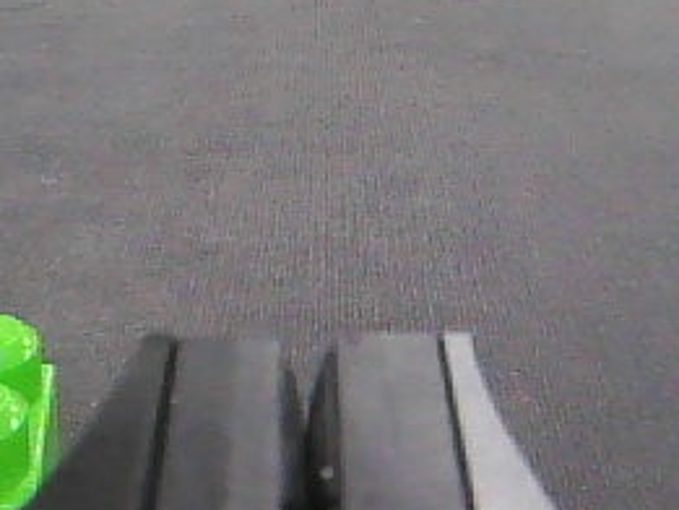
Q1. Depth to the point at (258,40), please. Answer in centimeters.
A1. Depth: 73.4 cm.

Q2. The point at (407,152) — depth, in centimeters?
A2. Close to 59.2 cm.

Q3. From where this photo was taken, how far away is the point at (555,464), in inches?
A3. Estimated at 15.2 in.

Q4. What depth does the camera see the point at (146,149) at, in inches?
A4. Its depth is about 23.0 in.

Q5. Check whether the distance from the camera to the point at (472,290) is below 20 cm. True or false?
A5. false

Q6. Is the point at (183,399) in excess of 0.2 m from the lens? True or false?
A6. false

